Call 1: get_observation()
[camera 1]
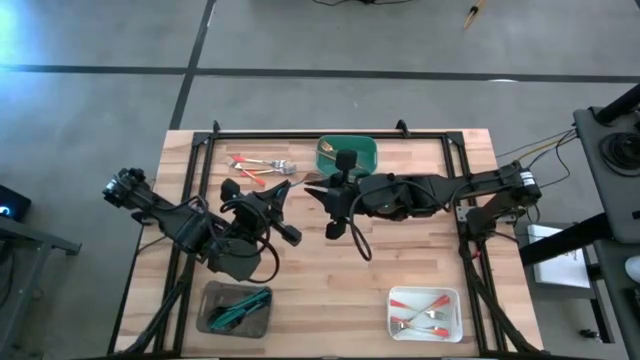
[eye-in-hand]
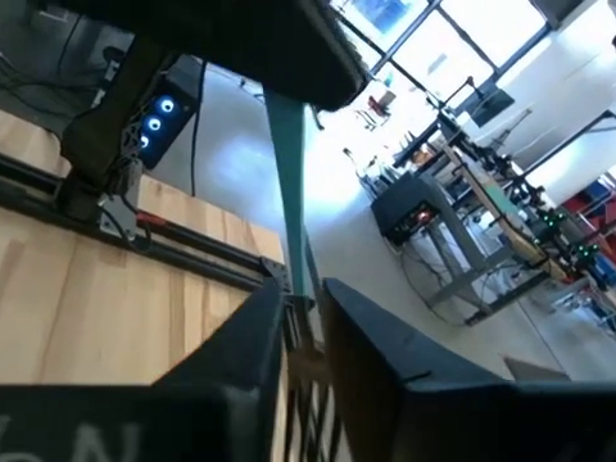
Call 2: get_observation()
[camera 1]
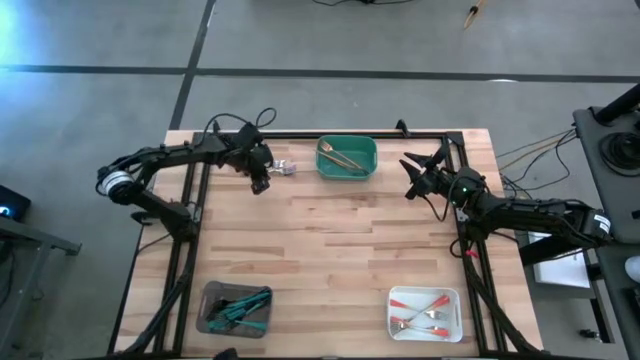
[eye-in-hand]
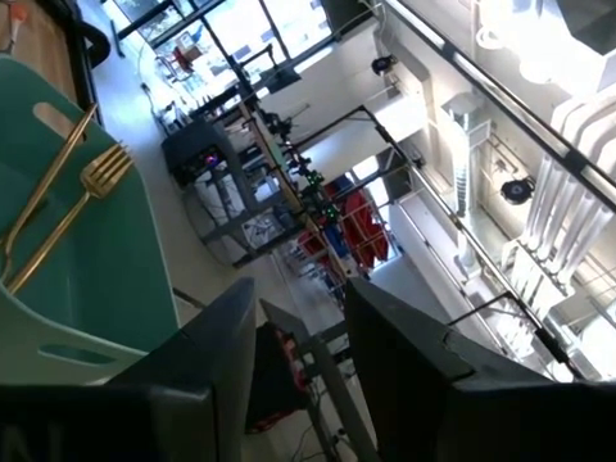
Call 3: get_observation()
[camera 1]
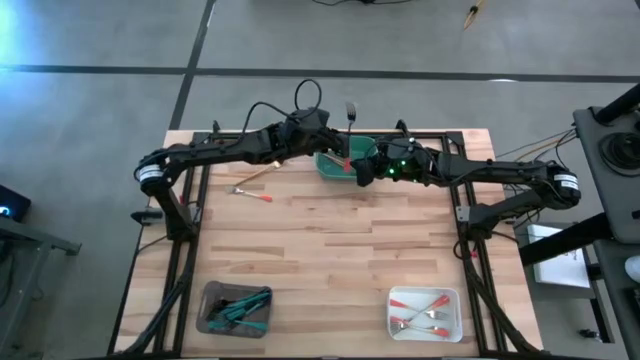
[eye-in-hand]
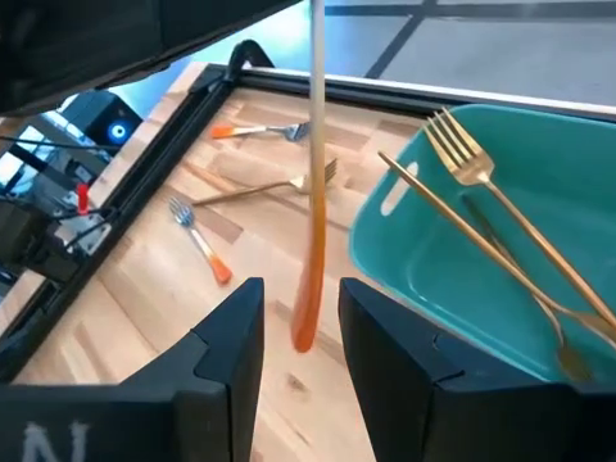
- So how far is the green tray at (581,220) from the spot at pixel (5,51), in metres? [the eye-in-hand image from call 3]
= 0.34
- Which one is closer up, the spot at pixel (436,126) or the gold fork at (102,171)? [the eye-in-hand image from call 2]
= gold fork at (102,171)
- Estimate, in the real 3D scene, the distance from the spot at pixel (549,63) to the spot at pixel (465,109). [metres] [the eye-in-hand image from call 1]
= 1.02
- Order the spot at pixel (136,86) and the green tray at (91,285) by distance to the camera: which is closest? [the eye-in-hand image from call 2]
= green tray at (91,285)
